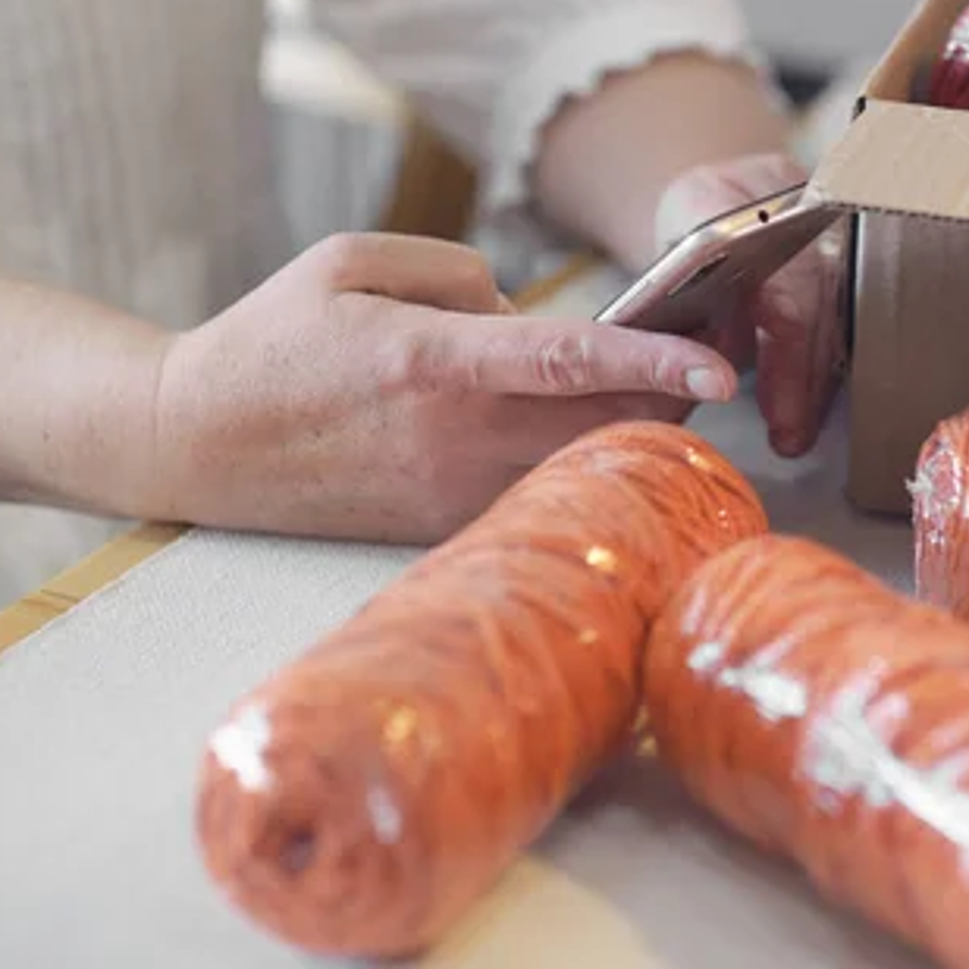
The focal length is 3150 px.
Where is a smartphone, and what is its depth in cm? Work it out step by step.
Position in the image: (722, 264)
Edges: (600, 321), (826, 205)
Size in pixels = sqrt((826 - 600)^2 + (321 - 205)^2) = 254 px
True size: about 7.7 cm
Depth = focal length * true size / size in pixels = 3150 * 7.7 / 254 = 95.5 cm
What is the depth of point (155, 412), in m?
0.963
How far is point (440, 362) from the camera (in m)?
0.943
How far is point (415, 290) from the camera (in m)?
0.974
